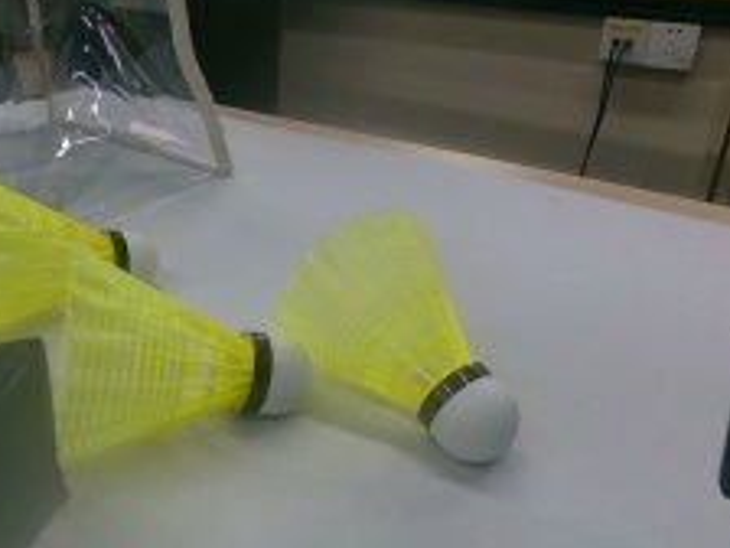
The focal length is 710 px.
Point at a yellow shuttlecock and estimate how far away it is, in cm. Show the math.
Pixel: (366, 311)
Opposite edges: (314, 245), (517, 430)
Size in the image = sqrt((517 - 314)**2 + (430 - 245)**2) = 275 px
True size ~ 8.6 cm
Depth = focal length * true size / size in the image = 710 * 8.6 / 275 = 22.2 cm
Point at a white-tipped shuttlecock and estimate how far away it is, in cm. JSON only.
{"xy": [161, 370], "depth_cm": 20.3}
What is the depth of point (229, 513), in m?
0.195
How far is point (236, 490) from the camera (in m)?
0.203
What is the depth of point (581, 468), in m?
0.214
